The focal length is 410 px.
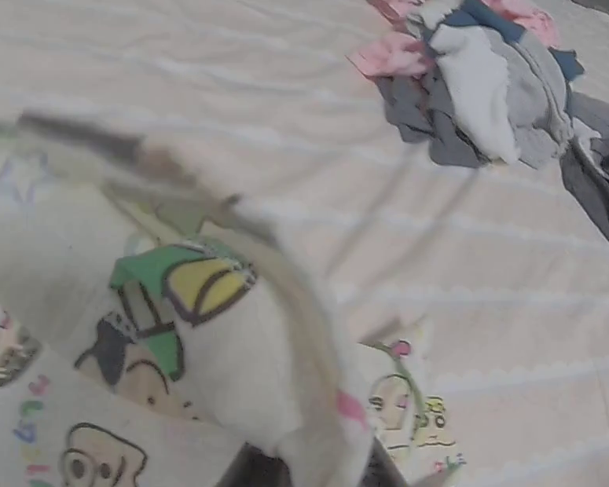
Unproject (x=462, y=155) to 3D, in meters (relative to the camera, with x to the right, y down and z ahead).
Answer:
(0.181, -0.098, 0.441)

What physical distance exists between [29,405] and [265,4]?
19.65 inches

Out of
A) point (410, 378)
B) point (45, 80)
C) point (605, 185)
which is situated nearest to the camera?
point (410, 378)

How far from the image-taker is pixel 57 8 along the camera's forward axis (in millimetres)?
361

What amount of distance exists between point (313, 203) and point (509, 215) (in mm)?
241

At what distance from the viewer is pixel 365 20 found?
53.0cm

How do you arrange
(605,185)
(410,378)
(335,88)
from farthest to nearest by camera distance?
1. (605,185)
2. (335,88)
3. (410,378)

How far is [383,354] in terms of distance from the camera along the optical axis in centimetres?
28.9

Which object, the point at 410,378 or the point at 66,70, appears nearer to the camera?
the point at 410,378

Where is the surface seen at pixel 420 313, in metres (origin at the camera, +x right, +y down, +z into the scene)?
(0.096, 0.060, 0.332)

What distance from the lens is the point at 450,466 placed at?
10.15 inches

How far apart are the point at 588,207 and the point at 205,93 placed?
1.723 feet

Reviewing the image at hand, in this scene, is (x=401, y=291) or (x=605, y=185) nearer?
(x=401, y=291)

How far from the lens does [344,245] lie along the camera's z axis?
338 mm

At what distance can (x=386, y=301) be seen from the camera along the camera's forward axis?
326 millimetres

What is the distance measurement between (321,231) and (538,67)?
0.374 m

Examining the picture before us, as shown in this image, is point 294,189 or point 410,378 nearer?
point 410,378

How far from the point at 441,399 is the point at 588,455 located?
0.187m

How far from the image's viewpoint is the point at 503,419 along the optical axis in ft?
1.018

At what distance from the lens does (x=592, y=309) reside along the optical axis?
0.410m

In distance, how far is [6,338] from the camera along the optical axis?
0.622 ft

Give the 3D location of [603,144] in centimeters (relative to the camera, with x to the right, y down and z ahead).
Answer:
(47.8, -14.5, 54.3)

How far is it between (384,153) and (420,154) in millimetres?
49
